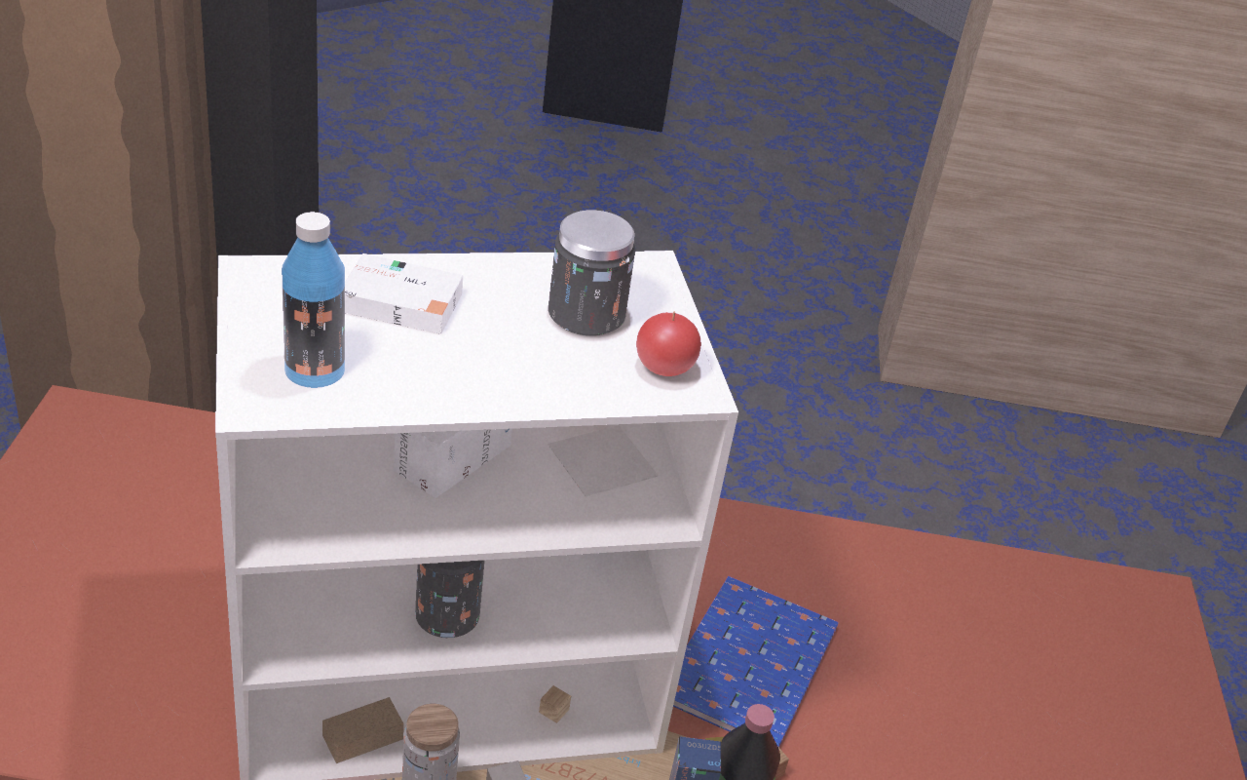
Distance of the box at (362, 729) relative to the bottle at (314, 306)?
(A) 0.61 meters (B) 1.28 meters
(A) 0.61 meters
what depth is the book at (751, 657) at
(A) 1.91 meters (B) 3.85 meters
(A) 1.91 meters
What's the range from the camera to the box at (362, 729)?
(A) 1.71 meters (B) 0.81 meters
(A) 1.71 meters
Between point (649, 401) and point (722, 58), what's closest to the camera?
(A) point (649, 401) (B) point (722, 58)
(A) point (649, 401)
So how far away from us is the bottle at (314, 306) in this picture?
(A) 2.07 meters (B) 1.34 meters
(B) 1.34 meters
